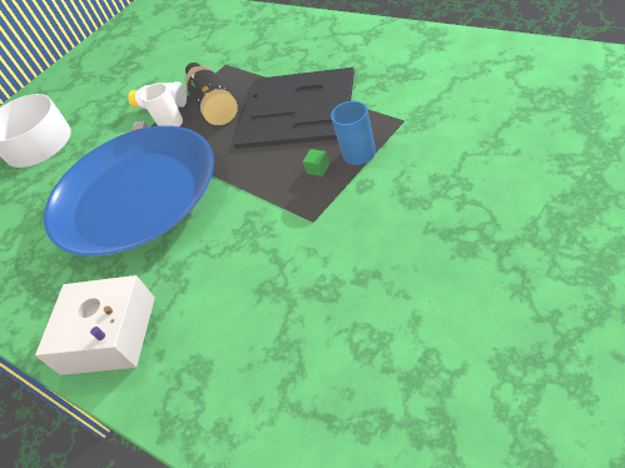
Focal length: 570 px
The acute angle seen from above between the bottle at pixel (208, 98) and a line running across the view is 64 degrees.
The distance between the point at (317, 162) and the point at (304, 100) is 17.2 cm.
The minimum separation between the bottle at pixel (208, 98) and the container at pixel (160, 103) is 2.9 cm.
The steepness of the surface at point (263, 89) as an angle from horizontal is 1 degree.
